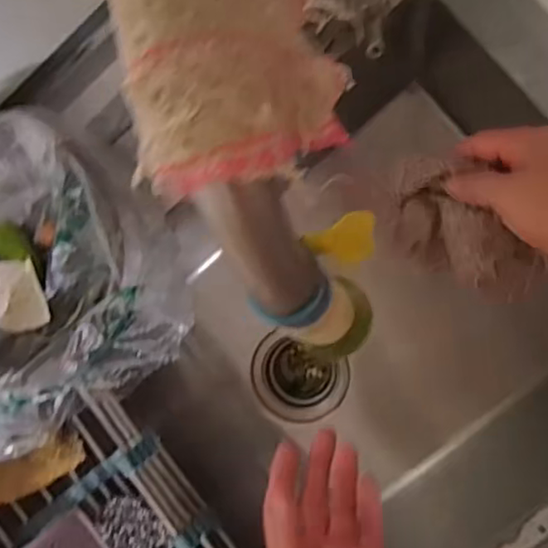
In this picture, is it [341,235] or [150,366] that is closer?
[341,235]

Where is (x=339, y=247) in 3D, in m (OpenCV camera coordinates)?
(0.023, -0.009, 0.227)

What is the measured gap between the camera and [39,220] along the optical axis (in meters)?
0.54

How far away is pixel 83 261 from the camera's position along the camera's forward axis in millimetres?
505

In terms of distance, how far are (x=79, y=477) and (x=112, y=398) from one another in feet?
0.32

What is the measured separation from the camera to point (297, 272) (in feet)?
0.67

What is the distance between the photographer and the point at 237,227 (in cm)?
17.8

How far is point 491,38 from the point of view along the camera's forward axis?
1.527ft

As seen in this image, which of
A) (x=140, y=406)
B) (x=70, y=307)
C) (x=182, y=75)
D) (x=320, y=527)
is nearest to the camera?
(x=182, y=75)

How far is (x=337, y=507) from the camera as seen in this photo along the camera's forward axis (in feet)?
1.45

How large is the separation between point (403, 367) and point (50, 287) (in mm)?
473

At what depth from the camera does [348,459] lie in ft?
1.48

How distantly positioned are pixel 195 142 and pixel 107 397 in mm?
489

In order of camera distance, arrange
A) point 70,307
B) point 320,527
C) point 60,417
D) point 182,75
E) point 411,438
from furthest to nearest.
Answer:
1. point 411,438
2. point 60,417
3. point 70,307
4. point 320,527
5. point 182,75

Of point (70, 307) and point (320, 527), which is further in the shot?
point (70, 307)

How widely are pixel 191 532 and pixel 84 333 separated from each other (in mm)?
214

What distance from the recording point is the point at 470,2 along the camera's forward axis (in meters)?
0.47

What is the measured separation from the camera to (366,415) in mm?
835

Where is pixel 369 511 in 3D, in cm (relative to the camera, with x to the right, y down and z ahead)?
(6.5, 16.3, 44.0)

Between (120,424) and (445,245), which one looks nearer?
(445,245)

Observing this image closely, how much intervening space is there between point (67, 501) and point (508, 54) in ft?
1.88

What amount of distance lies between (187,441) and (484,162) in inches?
24.73

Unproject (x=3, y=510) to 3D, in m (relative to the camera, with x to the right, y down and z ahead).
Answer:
(-0.271, 0.237, 0.643)
